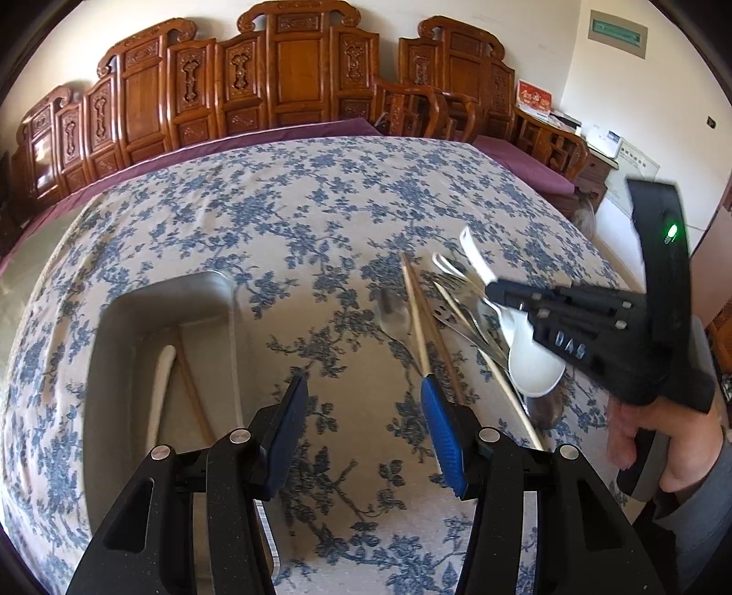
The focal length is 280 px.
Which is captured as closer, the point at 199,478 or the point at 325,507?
the point at 199,478

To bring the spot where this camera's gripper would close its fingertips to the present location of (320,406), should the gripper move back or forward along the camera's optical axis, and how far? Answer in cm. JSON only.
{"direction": "forward", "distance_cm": 5.6}

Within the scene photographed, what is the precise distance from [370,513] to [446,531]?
0.052 meters

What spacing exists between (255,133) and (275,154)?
0.636 m

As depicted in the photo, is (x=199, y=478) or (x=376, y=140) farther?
(x=376, y=140)

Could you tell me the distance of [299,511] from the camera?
140mm

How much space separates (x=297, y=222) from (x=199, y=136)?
3.459ft

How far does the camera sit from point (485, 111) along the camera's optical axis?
44.02 inches

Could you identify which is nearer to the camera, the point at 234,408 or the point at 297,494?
the point at 297,494

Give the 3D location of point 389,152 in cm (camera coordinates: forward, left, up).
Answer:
(50.5, -4.8, 32.3)

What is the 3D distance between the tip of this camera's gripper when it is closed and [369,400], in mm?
69

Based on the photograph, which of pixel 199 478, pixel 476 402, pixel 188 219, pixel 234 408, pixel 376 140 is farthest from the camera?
pixel 376 140

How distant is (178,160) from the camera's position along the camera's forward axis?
0.754 m

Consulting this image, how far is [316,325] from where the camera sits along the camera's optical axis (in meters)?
0.230

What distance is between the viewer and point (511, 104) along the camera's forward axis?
3.607 feet

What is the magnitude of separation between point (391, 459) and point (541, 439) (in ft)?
0.411

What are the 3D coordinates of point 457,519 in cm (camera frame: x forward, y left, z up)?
(14.1, -6.0, -13.6)

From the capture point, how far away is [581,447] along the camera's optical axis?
169mm

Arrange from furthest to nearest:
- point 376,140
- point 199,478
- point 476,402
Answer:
point 376,140 → point 476,402 → point 199,478

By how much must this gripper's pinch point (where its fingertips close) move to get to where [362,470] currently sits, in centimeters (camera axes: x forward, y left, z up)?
(3.1, 0.2, -6.8)

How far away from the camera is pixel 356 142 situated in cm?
53.0

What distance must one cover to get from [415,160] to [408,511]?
54.5 centimetres

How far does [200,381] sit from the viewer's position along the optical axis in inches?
7.25

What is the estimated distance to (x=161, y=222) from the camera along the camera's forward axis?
1.018 ft

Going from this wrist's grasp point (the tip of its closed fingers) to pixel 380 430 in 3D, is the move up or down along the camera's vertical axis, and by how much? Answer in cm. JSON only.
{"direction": "down", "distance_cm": 4.6}

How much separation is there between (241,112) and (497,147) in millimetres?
1113

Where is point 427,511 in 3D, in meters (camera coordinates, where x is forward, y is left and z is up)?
(0.145, -0.040, -0.129)
